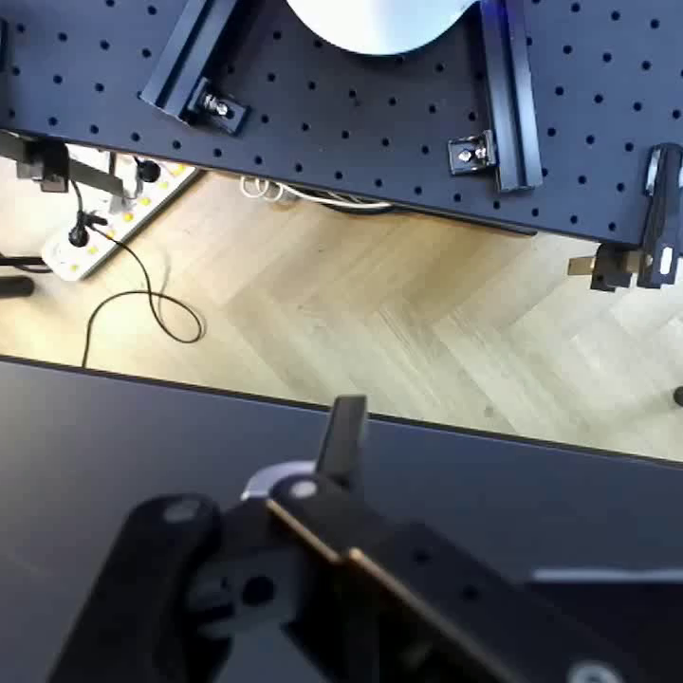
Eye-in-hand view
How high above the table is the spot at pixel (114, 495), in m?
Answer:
~0.000 m
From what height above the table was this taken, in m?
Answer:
~0.537 m
